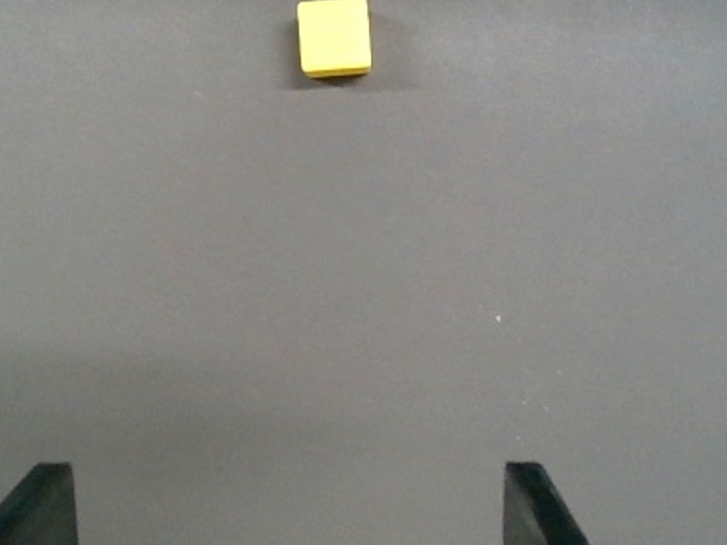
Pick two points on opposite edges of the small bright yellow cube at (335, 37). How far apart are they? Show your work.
True size: about 5.0 cm
Endpoints: (299, 40), (369, 35)
Size in pixels = sqrt((369 - 299)^2 + (40 - 35)^2) = 70 px
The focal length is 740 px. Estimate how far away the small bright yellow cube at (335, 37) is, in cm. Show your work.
Distance from the camera = focal length * true size / size in pixels = 740 * 5.0 / 70 = 52.9 cm
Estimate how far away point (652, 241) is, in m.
0.57
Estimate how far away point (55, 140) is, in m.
0.59
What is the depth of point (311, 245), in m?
0.59
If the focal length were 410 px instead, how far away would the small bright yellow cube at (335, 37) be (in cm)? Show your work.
Distance from the camera = focal length * true size / size in pixels = 410 * 5.0 / 70 = 29.3 cm
